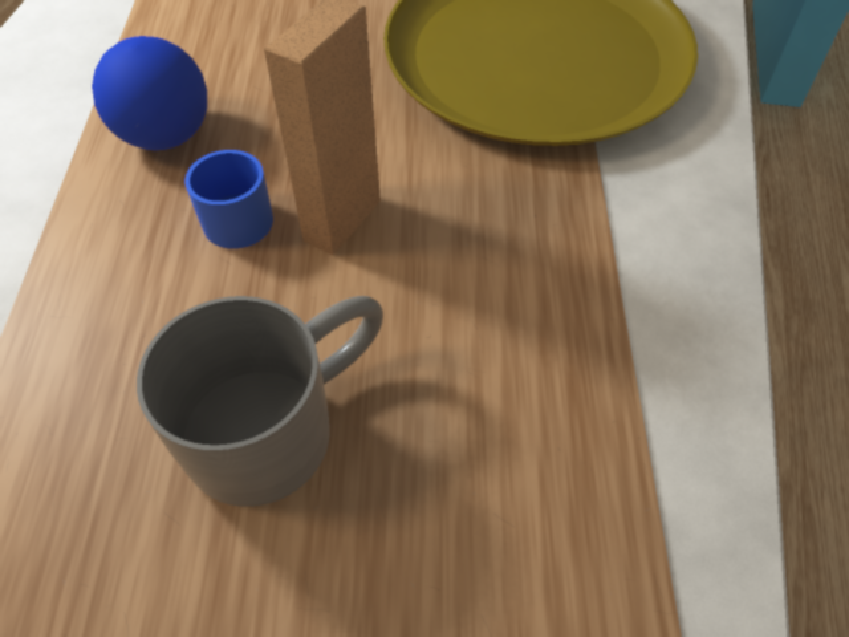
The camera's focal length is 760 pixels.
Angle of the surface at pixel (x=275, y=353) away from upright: 2 deg
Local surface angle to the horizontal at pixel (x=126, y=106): 64 deg
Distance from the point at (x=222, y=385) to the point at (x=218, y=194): 12.9 cm
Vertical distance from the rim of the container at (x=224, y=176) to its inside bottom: 3.2 cm
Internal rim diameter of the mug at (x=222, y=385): 7.0 cm
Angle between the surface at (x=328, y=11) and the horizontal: 0 deg
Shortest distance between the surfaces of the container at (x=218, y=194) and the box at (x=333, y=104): 2.2 cm
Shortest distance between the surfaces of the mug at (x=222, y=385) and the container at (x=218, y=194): 8.4 cm
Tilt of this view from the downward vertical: 35 deg
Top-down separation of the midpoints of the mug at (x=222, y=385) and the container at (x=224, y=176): 14.2 cm
